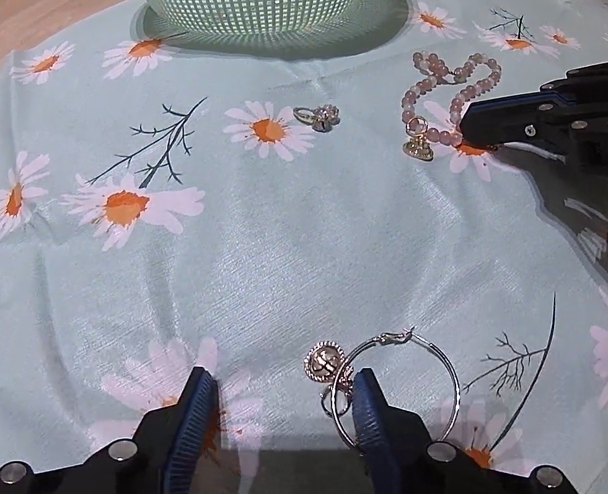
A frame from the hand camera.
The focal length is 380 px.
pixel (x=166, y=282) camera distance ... 13 centimetres
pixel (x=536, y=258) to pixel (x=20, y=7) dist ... 68 centimetres
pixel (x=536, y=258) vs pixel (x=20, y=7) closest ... Pixel (x=536, y=258)
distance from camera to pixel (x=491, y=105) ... 16 centimetres
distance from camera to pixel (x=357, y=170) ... 16 centimetres
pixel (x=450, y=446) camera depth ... 8 centimetres
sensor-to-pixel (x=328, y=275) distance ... 14 centimetres
